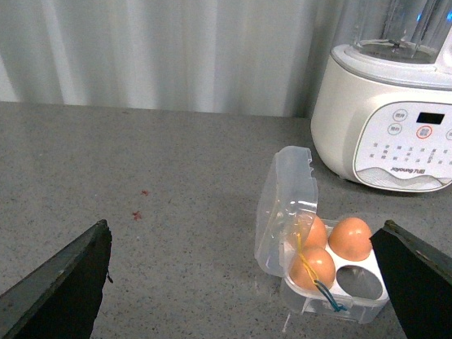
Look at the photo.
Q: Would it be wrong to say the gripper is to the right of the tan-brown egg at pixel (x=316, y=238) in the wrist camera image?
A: yes
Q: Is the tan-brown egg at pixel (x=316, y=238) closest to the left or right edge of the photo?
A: right
